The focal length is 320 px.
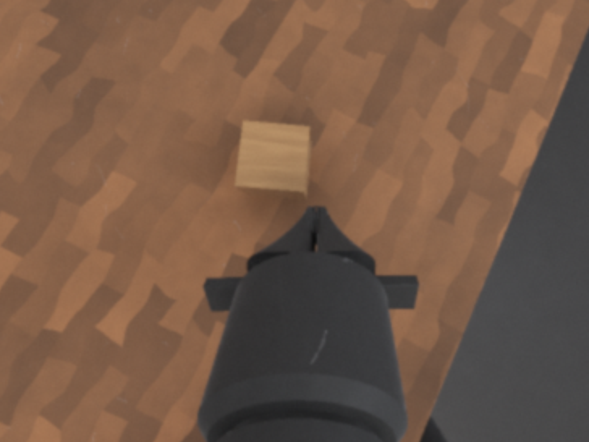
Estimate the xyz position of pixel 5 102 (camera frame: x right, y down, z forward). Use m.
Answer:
(-0.195, -0.084, 0.244)

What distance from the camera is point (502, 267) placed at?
0.949 meters

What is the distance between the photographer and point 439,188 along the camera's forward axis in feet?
0.702

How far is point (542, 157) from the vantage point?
0.952 m

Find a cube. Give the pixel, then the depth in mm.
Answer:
(274, 161), 185 mm

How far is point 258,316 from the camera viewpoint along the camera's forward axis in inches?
4.10

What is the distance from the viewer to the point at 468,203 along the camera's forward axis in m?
0.212

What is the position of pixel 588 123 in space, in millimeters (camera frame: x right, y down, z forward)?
(1006, -329, 943)

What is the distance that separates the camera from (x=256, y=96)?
0.229 m

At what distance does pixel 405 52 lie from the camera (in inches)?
8.71

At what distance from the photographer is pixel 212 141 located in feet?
0.754
